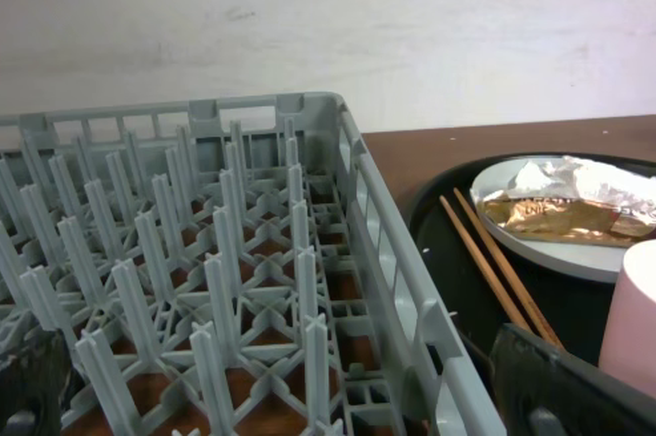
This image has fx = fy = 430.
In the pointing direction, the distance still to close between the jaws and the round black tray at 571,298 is 0.18 m.
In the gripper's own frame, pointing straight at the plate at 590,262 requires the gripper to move down.
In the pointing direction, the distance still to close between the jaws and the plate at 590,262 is 0.22 m.
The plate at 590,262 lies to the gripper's right.
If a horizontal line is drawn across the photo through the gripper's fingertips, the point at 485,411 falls below it.
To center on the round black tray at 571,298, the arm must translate right.
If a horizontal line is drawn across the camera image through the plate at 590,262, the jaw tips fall below it.
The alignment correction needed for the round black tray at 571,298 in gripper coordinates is 0.21 m right and 0.14 m down.
